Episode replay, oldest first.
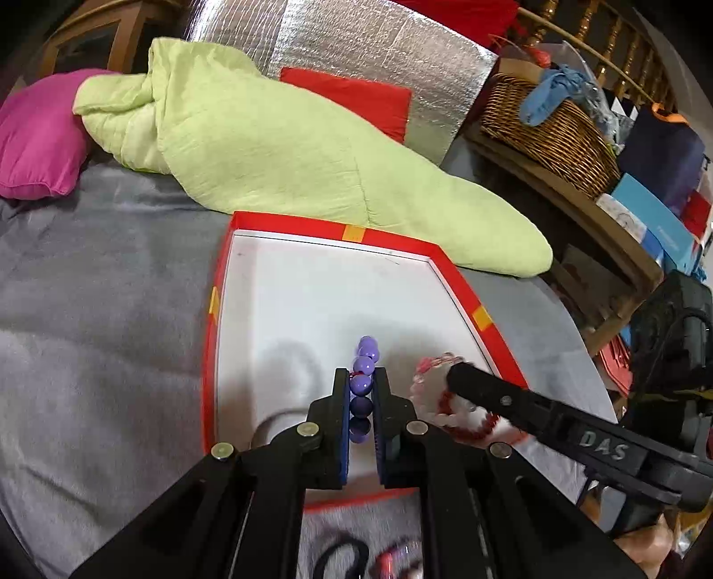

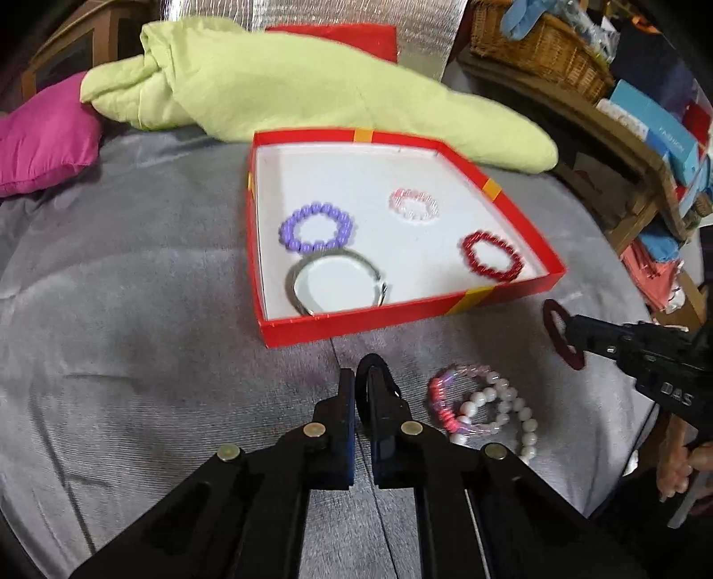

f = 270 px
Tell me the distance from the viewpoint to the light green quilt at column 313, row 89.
27.7 centimetres
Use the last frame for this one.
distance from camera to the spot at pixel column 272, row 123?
29.8 centimetres
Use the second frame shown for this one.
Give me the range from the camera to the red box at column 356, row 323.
15.8 centimetres
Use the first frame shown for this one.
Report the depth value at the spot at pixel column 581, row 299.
61.9 centimetres
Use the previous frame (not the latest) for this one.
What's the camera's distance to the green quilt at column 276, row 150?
26.7 centimetres
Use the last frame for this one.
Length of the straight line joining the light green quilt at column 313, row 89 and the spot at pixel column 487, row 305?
33.8 centimetres
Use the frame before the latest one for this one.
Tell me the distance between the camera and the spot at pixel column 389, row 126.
70.3 centimetres
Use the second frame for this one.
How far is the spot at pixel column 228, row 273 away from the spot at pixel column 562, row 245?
41.0 centimetres
